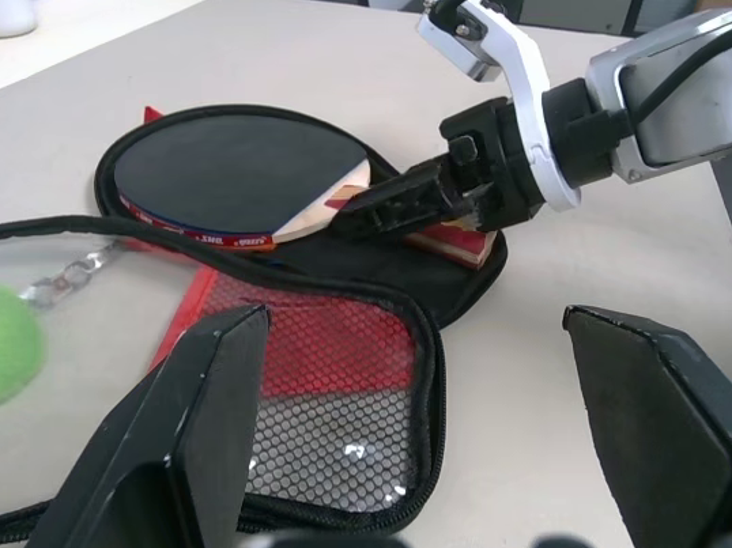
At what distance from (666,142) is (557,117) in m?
0.044

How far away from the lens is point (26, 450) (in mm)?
209

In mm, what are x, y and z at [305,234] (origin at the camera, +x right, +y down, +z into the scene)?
(-34, -22, 306)

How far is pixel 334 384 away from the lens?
22.7 centimetres

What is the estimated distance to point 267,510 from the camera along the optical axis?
0.180 m

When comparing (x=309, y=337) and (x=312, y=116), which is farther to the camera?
(x=312, y=116)

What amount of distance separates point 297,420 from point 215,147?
0.738 feet

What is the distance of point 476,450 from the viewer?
0.209 metres

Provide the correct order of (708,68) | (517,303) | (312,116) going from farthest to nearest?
(312,116) → (517,303) → (708,68)

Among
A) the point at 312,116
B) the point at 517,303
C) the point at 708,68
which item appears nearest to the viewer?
the point at 708,68

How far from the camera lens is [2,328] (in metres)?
0.250

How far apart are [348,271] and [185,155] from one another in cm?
15.3

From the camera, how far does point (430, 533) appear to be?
18.4cm

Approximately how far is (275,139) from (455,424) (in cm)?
24.6

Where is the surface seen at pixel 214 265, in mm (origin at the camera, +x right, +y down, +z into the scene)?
(-80, -4, 283)

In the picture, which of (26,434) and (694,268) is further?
(694,268)

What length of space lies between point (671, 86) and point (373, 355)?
0.162 metres

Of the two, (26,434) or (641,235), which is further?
(641,235)

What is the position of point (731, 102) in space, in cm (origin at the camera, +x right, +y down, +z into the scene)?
(13.7, -6.4, 19.6)

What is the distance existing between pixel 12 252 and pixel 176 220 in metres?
0.090

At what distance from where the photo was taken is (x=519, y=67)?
0.740 ft

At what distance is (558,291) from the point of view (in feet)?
0.925

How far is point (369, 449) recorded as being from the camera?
0.667ft
